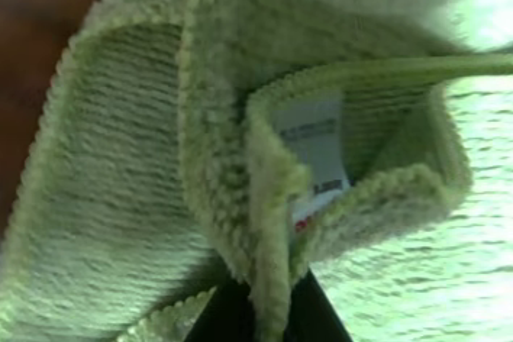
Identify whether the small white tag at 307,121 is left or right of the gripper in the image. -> Right.
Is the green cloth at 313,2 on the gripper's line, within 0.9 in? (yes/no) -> No.
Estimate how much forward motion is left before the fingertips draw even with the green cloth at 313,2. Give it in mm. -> Approximately 22 mm.
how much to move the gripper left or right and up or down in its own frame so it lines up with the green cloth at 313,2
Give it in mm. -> Right 11 mm and up 52 mm.
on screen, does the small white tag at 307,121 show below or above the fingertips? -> Above.
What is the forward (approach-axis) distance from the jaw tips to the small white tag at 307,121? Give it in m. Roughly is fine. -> Approximately 0.02 m.
